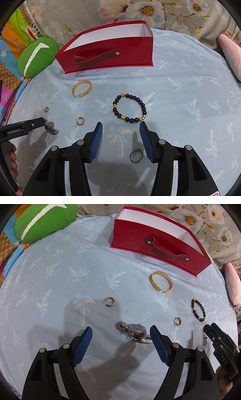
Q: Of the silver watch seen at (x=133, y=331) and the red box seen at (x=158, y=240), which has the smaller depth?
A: silver watch
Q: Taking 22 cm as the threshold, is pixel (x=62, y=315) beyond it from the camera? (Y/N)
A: N
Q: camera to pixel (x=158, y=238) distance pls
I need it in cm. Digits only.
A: 18
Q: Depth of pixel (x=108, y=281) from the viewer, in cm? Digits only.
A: 18
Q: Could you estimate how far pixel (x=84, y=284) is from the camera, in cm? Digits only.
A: 16
